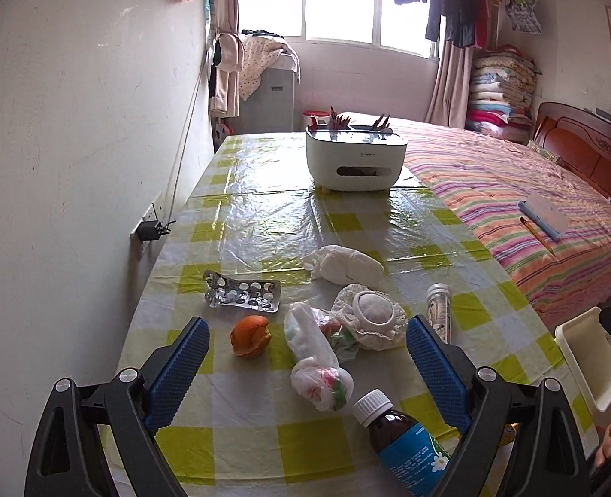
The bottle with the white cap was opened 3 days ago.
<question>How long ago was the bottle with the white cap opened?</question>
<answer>3 days ago.</answer>
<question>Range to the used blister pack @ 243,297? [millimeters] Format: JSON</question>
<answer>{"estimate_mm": 301}</answer>
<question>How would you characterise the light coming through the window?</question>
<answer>Very bright and overexposed.</answer>
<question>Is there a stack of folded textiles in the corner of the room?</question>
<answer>Yes, there is.</answer>
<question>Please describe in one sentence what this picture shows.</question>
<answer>A two-jawed gripper is positioned over a table with a checked covering that holds various small items, with a bed and a window in the background.</answer>
